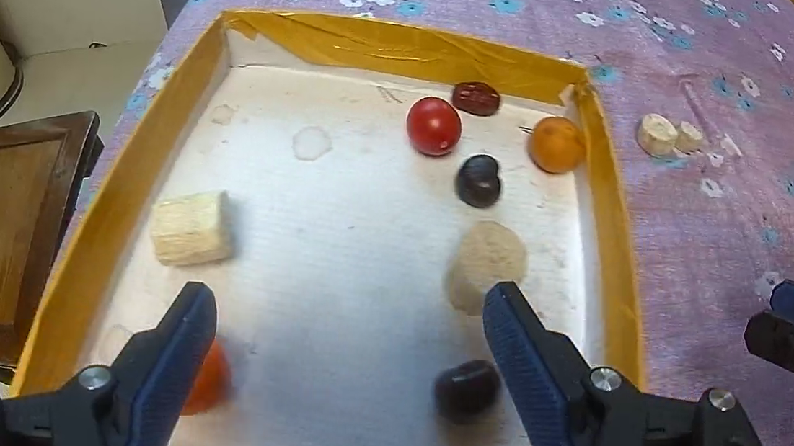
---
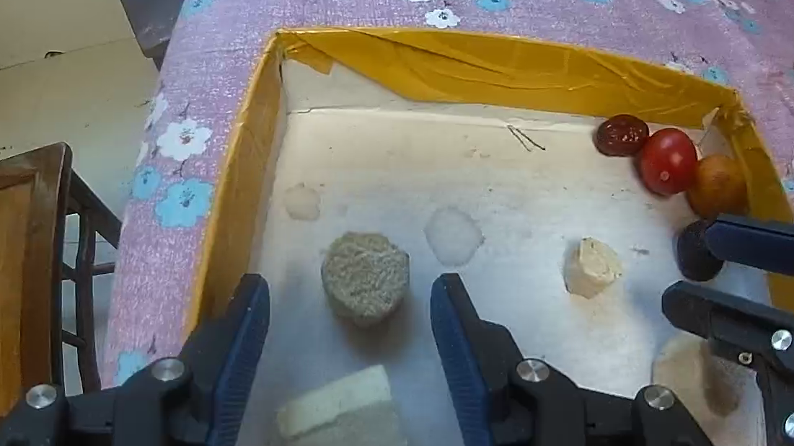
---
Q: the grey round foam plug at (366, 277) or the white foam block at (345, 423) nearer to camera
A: white foam block
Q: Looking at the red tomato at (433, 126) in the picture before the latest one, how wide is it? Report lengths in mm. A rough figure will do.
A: 30
